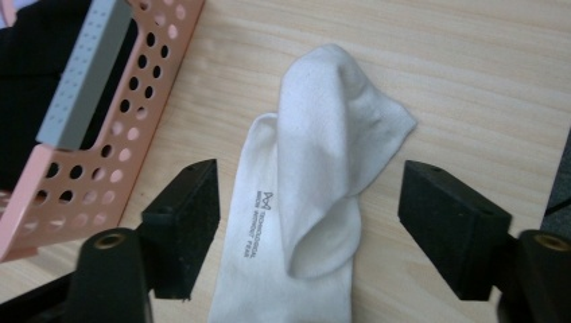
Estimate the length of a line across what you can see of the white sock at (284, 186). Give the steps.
True span: about 8.1 cm
Edge pixels: (238, 171), (359, 212)
Span in pixels = sqrt((359 - 238)^2 + (212 - 171)^2) = 128 px
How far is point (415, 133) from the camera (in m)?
0.179
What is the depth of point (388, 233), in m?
0.174
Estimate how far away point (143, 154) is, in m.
0.209
